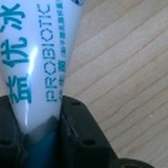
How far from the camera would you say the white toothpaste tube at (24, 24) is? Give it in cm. 8.2
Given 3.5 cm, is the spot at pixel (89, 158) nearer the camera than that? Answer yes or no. No.
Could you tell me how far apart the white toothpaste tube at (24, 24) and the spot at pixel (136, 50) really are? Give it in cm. 8.5
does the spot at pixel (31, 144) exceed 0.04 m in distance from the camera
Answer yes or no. Yes.
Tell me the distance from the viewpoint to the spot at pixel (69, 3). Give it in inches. 3.3
